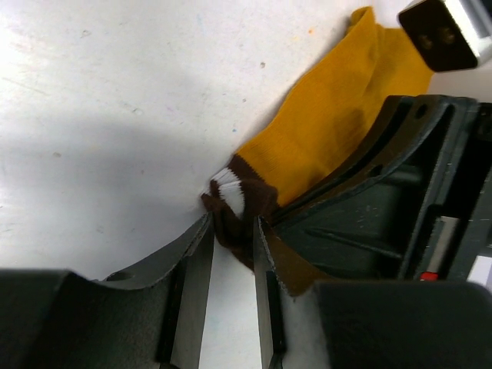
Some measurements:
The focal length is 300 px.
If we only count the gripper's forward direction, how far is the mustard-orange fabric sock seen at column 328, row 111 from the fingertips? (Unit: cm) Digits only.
7.8
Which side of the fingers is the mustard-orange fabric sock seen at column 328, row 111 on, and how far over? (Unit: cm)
5.8 to the right
